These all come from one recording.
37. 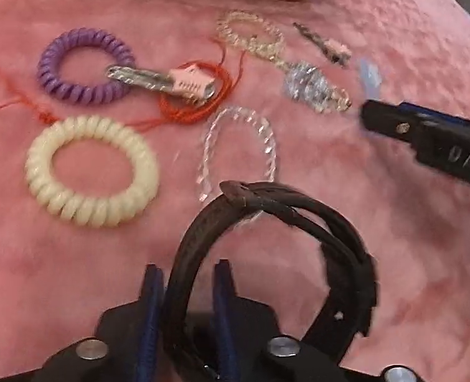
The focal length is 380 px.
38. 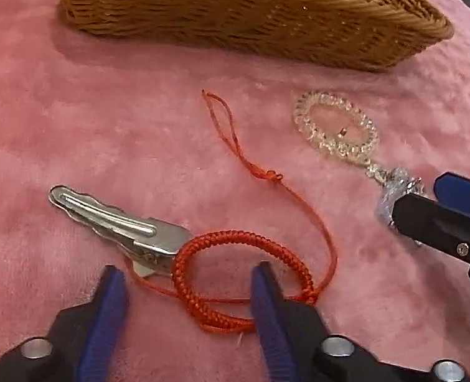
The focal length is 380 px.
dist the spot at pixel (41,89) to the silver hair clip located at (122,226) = 3.3 in
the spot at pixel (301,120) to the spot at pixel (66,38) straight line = 5.3 in
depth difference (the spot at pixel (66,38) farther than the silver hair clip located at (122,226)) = 2.5 in
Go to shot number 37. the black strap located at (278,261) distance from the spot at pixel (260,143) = 2.5 in
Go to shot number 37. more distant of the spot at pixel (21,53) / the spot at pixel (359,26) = The spot at pixel (359,26)
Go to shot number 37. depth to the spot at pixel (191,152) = 6.7 in
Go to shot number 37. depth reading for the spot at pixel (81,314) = 4.4 in
